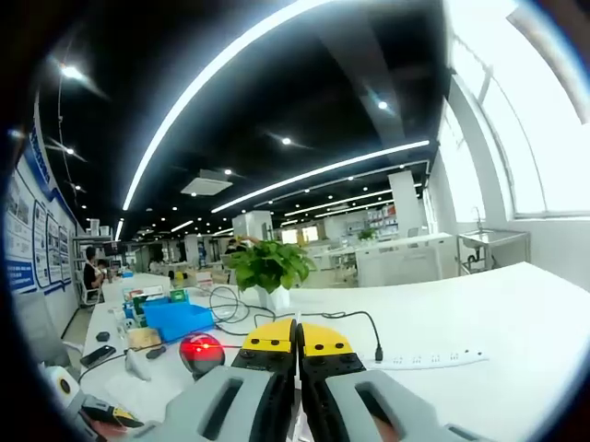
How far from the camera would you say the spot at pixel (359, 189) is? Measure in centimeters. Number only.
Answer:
474.6
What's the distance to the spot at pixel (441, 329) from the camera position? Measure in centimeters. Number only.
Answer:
36.6
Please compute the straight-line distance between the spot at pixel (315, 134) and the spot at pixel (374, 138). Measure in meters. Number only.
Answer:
1.176
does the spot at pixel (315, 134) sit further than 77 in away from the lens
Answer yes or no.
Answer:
yes
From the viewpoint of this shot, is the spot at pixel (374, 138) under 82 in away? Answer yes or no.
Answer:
no
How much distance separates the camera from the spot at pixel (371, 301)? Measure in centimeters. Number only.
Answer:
72.2
